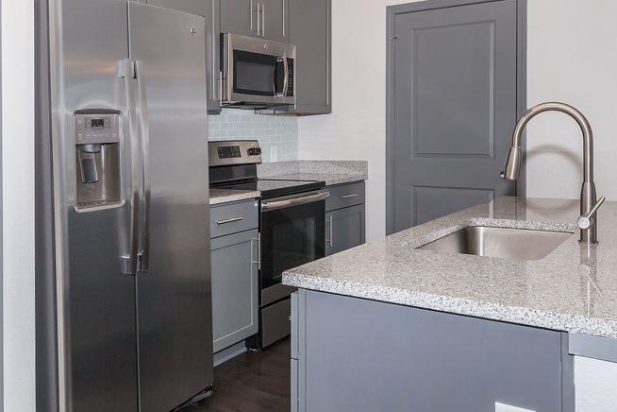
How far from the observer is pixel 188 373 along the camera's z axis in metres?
2.86

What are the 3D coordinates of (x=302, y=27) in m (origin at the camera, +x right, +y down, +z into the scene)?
(-0.05, -1.25, 4.31)

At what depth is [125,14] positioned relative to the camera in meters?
2.42

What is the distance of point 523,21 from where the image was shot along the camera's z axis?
390 centimetres

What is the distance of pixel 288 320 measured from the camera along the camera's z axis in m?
3.95

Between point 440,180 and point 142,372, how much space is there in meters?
2.46

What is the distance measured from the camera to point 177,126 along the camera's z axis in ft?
8.98

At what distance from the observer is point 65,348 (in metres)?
2.29

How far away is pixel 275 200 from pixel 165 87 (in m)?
1.17

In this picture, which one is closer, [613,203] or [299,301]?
[299,301]

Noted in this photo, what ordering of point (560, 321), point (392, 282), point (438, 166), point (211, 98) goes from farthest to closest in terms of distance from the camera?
point (438, 166), point (211, 98), point (392, 282), point (560, 321)

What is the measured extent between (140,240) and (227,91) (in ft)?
4.41

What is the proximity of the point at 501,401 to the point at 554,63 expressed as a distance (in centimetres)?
306

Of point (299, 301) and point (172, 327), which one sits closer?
point (299, 301)

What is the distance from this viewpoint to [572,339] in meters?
1.19

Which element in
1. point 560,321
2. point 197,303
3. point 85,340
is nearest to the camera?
point 560,321

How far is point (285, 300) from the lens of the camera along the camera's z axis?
3.82m

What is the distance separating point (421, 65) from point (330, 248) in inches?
54.8

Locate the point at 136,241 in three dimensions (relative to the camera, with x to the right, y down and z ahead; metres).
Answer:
(-0.70, 0.14, 2.50)

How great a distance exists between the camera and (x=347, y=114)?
4616mm

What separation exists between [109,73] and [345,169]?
2.50 meters

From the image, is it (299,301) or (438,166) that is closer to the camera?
(299,301)

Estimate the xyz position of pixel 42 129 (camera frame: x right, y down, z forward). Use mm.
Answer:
(-981, -280, 2236)
